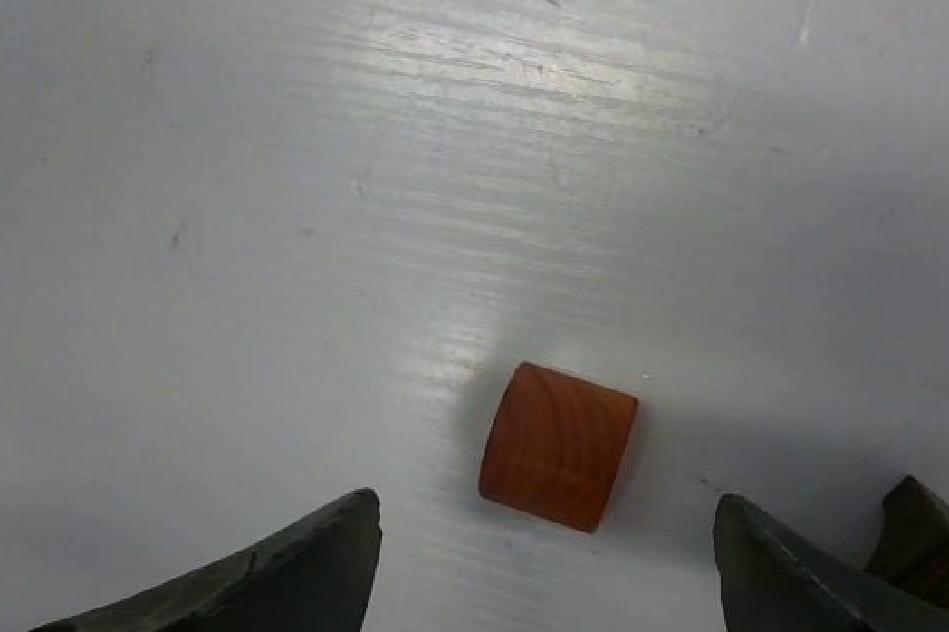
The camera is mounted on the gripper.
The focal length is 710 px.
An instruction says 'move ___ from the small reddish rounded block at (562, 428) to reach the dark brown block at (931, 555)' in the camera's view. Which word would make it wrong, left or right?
left
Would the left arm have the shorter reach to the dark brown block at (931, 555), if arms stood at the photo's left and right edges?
no
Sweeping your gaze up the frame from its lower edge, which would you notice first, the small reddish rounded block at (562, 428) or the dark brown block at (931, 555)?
the dark brown block
